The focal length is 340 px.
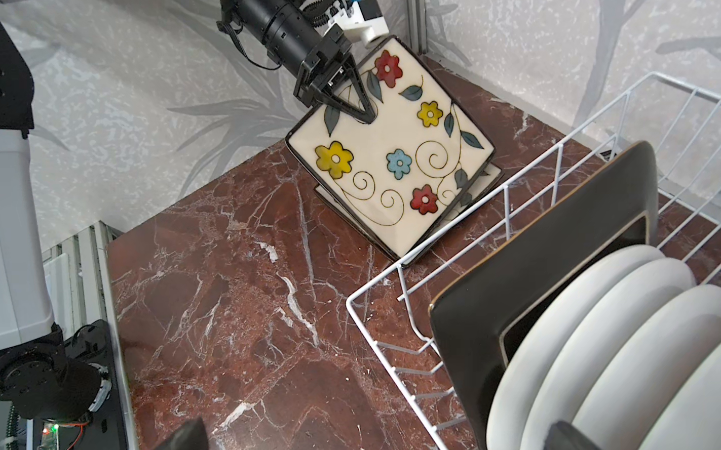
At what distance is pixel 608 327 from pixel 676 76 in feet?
1.29

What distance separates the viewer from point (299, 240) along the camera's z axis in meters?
0.53

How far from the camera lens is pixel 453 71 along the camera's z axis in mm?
710

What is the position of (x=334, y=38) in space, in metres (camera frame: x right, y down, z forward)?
(-0.030, -0.201, 0.407)

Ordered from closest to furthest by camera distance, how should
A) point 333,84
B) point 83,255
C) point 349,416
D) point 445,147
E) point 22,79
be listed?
point 22,79
point 349,416
point 333,84
point 445,147
point 83,255

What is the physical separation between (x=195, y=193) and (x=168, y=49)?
0.723 ft

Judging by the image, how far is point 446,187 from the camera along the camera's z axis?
1.528 ft

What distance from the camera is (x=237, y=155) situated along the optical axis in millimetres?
726

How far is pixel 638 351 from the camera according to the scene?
18.7cm

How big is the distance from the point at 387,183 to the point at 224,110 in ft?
1.27

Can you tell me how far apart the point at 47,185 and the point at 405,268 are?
0.59 meters

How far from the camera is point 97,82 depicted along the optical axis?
538 millimetres

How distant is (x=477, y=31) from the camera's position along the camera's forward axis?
2.113 ft

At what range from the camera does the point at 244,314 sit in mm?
470

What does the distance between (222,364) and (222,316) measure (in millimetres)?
65

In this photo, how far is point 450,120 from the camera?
0.48m

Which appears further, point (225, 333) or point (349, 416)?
point (225, 333)

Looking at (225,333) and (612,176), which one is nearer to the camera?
(612,176)

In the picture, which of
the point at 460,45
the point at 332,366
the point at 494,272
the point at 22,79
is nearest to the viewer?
the point at 494,272

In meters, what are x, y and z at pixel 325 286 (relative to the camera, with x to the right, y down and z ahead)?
(-0.047, 0.080, 0.468)

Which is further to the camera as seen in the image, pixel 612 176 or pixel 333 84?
pixel 333 84

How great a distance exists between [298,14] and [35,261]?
14.26 inches

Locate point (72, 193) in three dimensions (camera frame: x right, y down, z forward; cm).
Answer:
(-49.1, -4.9, 60.4)
